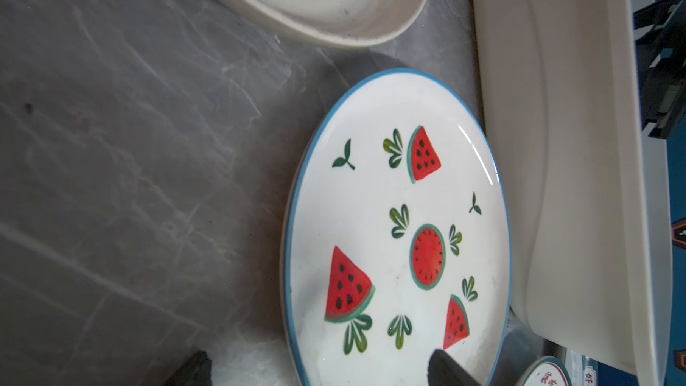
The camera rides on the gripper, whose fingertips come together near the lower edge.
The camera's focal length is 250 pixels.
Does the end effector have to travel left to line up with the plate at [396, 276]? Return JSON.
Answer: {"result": false}
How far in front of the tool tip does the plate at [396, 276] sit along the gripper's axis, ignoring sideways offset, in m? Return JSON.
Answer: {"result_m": 0.059}
